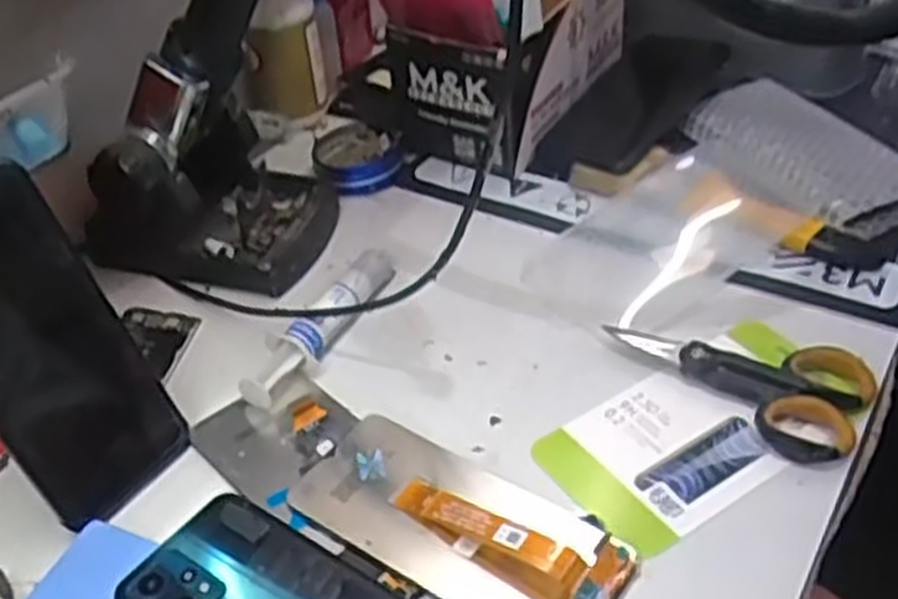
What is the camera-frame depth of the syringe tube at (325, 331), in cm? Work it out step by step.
Opposite edges: (384, 252), (250, 405)
Physical size across the line of sight ≈ 11.6 cm
Size in the image = √((384 − 250)² + (405 − 252)²) = 203 px
Focal length ≈ 970 px
Depth = focal length × physical size ÷ size in the image = 970 × 11.6 ÷ 203 = 55.4 cm
